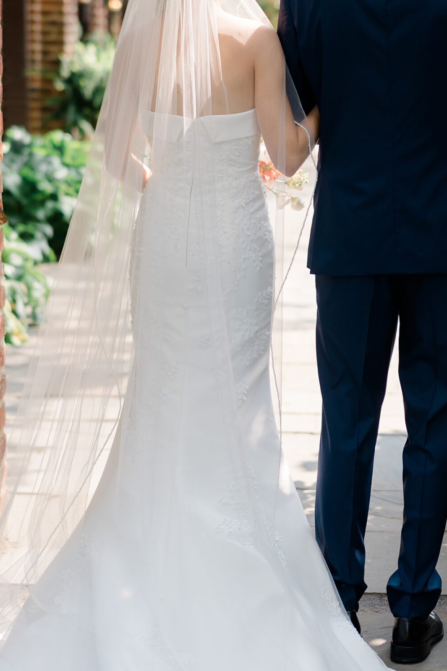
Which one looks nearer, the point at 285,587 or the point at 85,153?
the point at 285,587

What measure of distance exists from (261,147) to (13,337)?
11.0 ft

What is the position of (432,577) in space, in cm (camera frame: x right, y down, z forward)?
(58, 67, 316)

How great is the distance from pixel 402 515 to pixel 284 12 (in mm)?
1839

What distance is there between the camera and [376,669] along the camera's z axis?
2.81m

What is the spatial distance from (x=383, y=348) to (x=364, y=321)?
0.38ft

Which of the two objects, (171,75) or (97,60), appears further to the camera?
(97,60)

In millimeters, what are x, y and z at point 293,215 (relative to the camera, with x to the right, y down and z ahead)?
(225, -385, 3586)

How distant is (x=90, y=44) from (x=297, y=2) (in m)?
9.80

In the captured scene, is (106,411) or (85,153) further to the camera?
(85,153)

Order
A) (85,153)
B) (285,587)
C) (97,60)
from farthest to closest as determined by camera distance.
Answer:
(97,60), (85,153), (285,587)

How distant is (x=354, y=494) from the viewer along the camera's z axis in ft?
10.3

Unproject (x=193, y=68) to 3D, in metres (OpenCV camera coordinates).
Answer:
(-0.08, -0.68, 2.85)

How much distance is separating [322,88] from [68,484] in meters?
1.25

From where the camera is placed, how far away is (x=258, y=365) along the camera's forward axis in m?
3.03

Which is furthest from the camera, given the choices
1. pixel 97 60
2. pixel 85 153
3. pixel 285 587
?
pixel 97 60

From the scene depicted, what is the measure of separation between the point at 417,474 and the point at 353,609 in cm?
43

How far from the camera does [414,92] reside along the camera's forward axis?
2847mm

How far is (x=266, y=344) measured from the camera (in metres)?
3.04

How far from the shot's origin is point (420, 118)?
2.86 m

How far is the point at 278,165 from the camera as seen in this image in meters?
2.95

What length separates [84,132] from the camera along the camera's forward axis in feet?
37.2

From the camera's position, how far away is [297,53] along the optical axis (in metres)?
2.98
